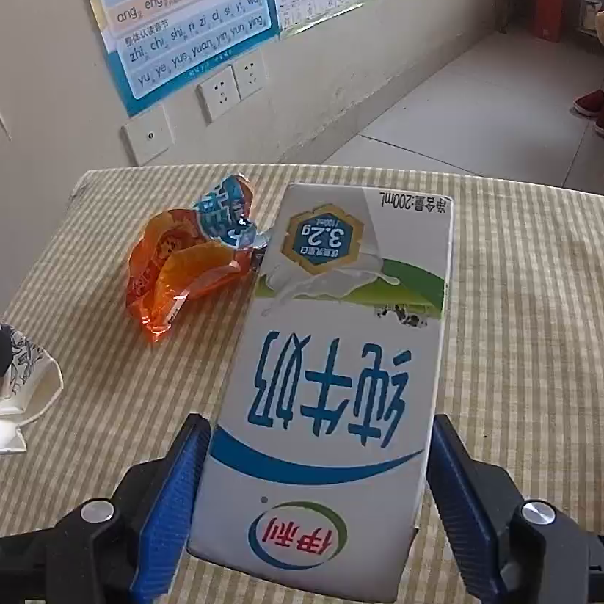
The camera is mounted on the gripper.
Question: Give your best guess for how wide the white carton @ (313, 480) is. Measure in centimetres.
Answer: 4.9 centimetres

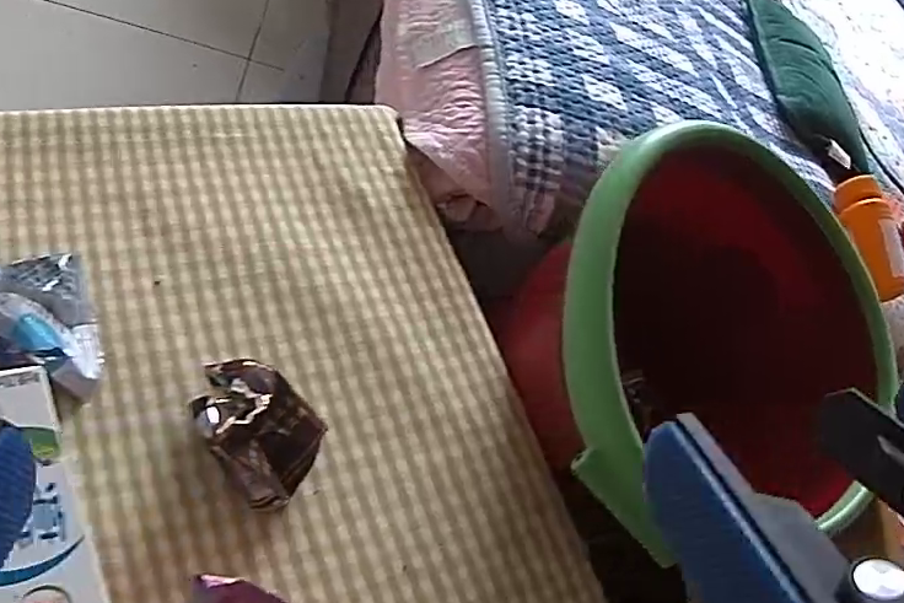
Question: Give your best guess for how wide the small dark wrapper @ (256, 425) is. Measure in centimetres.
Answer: 6.6 centimetres

